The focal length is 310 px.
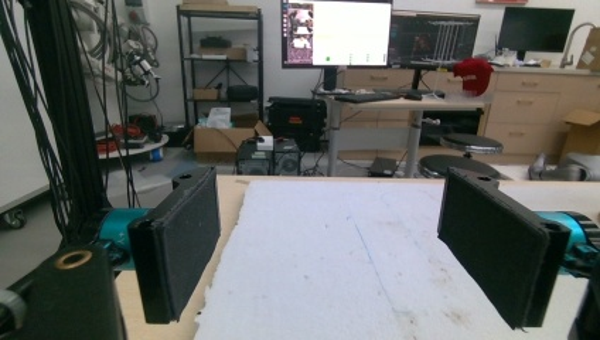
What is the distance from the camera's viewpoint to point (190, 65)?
3035mm

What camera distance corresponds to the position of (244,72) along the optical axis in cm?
311.4

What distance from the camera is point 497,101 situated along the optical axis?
2.64 m

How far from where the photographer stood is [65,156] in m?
0.88

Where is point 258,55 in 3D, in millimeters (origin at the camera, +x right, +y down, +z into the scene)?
(-393, -1060, 2864)

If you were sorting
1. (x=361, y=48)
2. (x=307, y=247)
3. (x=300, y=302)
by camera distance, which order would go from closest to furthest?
1. (x=300, y=302)
2. (x=307, y=247)
3. (x=361, y=48)

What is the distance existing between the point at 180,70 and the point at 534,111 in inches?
128.51

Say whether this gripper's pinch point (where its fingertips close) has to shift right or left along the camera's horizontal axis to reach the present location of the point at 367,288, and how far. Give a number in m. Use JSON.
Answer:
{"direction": "right", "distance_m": 0.045}

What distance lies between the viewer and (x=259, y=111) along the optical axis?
2.96 metres

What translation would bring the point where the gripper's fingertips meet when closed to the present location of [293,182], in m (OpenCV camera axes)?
(-0.020, 0.011, 0.348)

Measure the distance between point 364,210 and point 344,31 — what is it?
1.53 m

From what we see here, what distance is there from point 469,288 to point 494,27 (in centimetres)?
359.5

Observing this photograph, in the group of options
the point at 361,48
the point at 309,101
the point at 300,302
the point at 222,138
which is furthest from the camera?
the point at 309,101

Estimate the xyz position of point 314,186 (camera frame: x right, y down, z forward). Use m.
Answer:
(0.021, 0.024, 0.449)

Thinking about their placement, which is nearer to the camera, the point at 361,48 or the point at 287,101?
the point at 361,48

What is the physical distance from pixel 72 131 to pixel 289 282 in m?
0.96

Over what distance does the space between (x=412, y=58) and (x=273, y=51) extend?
5.107ft

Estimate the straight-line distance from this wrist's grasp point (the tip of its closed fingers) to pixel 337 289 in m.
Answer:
0.16

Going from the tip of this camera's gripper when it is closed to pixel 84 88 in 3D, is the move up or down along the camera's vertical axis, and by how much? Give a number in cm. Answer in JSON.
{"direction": "up", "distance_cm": 26.1}

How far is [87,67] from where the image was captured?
212.3 cm

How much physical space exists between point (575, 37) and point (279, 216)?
3937 millimetres

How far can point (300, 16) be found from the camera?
1.62m

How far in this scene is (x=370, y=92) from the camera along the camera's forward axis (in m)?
1.77

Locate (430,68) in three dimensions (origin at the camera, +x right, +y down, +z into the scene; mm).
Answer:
(780, -602, 1828)

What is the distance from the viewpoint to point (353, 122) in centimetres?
272.1

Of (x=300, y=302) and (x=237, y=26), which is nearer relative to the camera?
(x=300, y=302)

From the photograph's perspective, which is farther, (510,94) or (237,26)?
(237,26)
